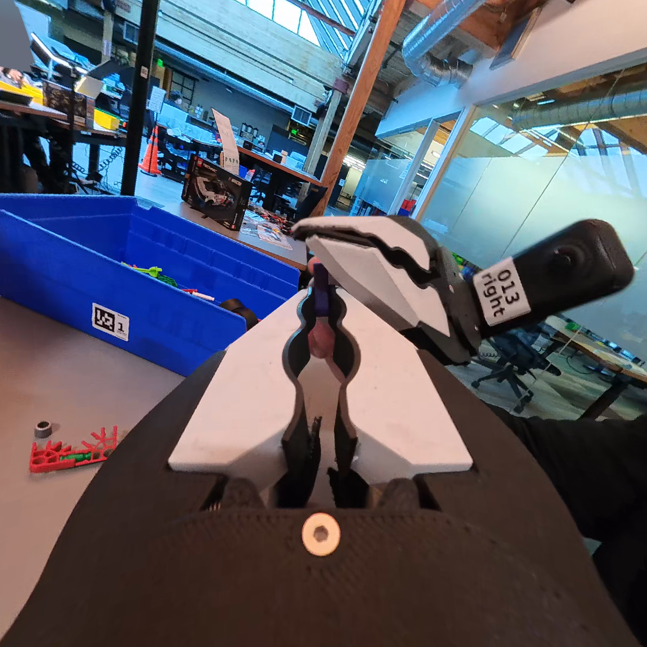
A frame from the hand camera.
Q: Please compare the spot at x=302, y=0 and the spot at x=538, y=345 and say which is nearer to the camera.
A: the spot at x=538, y=345
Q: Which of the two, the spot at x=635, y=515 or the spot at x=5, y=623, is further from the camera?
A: the spot at x=635, y=515
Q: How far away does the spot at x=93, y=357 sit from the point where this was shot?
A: around 31 centimeters
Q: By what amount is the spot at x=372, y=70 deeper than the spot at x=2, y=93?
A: around 151 centimeters
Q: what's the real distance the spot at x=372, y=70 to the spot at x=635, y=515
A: around 415 centimeters
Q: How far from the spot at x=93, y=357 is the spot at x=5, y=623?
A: around 21 centimeters
